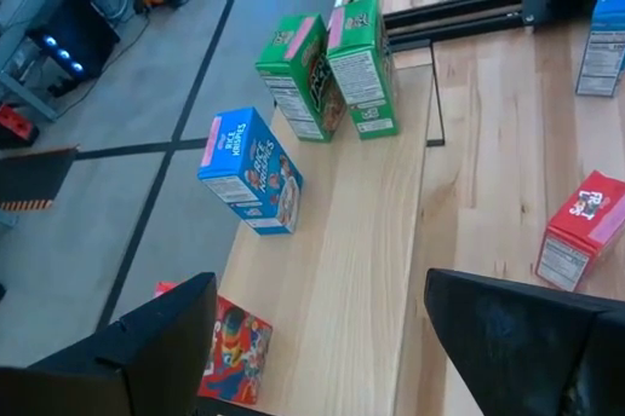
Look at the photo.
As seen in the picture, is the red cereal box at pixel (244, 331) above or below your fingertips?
below
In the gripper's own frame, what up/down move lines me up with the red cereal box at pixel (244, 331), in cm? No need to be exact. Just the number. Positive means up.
-15
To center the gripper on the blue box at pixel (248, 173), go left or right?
left
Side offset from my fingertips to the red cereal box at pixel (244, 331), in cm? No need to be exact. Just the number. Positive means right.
-4
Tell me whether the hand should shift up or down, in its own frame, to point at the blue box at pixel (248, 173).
down
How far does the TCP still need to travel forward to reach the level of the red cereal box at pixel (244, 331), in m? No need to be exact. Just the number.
0.18
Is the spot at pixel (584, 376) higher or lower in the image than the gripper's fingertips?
lower
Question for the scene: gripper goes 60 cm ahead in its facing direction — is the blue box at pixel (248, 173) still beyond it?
no
